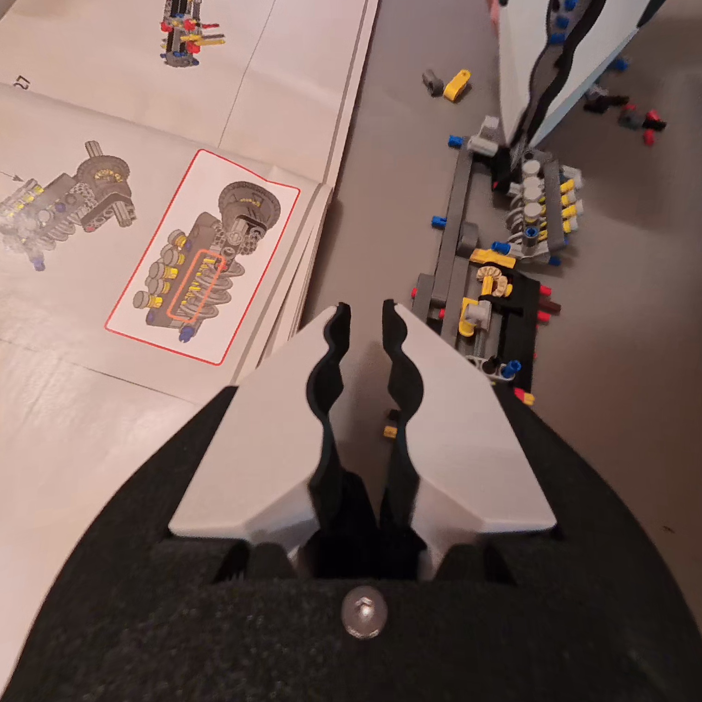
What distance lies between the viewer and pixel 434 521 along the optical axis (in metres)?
0.068

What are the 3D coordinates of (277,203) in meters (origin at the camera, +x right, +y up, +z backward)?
(-0.036, 0.073, -0.189)

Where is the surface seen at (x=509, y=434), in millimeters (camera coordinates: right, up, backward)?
(35, -19, -80)

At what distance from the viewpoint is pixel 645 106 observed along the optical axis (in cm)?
27.0

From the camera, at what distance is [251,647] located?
0.154ft

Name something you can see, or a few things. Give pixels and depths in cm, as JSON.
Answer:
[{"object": "yellow connector", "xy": [456, 86], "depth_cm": 24.0}, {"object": "open instruction booklet", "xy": [118, 340], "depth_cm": 16.3}]

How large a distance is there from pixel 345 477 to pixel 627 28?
0.236 metres

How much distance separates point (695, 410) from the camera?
19.0 cm

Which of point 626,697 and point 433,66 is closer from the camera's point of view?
point 626,697

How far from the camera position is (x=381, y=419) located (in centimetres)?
17.1

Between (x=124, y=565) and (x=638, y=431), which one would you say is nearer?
(x=124, y=565)

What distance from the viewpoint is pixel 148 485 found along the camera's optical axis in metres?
0.073

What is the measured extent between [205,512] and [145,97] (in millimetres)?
233

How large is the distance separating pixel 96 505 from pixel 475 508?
0.144 m

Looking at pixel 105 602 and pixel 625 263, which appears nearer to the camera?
pixel 105 602

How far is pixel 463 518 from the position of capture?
0.064 metres

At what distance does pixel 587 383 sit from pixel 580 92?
14.9 cm

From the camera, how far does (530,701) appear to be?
41 millimetres
